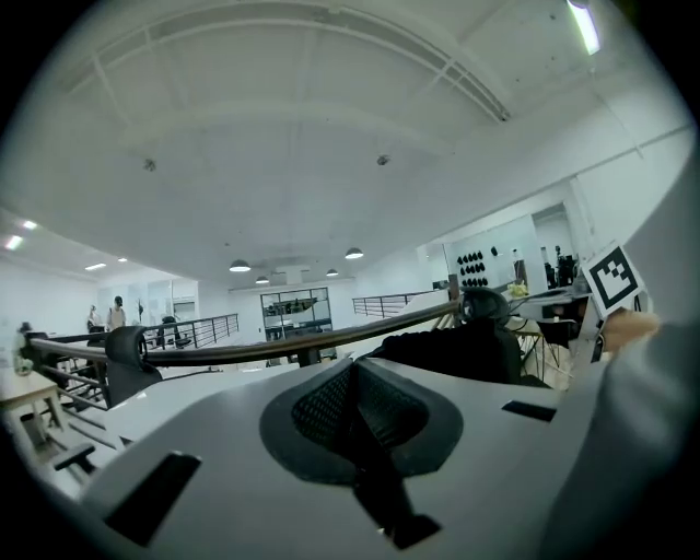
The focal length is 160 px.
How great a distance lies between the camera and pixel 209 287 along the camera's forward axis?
4632 millimetres

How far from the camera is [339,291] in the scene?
7.881 meters

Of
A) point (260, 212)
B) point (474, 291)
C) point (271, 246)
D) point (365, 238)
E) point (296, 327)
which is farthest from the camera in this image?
point (296, 327)

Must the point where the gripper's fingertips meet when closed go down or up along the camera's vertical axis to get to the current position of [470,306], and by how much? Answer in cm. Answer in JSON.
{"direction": "down", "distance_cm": 7.1}

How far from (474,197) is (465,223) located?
49.4 centimetres

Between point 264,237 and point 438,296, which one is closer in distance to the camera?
point 438,296

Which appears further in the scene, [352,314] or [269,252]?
[352,314]

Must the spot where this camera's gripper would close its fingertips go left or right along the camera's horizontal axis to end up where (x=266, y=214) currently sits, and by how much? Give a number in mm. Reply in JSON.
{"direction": "left", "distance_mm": 1975}

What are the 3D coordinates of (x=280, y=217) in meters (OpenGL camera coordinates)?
(-1.700, 1.476, -3.646)

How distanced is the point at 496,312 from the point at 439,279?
482.3 centimetres

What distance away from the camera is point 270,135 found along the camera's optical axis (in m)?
1.766

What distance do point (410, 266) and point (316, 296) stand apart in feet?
15.279

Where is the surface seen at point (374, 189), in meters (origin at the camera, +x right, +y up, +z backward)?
(0.517, 1.983, -3.401)

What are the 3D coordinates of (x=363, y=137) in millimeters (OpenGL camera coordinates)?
(191, 2211, -2108)

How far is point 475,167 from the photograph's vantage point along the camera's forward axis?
2120 mm

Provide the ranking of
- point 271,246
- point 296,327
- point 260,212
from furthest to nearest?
point 296,327 → point 271,246 → point 260,212

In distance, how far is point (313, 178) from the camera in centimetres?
281.2

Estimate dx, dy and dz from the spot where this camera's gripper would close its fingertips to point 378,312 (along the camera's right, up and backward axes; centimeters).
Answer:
(102.7, -122.0, -595.9)

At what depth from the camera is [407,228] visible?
389.7 cm

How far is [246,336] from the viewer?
19.799 ft

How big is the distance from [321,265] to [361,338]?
20.127 feet

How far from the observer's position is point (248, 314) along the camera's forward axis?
629.4 cm

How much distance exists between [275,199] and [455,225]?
362.3 centimetres

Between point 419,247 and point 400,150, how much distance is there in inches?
98.25

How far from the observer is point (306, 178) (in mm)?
2773

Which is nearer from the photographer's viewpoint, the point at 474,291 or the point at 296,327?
the point at 474,291

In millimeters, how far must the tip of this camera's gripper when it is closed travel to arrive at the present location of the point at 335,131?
2901
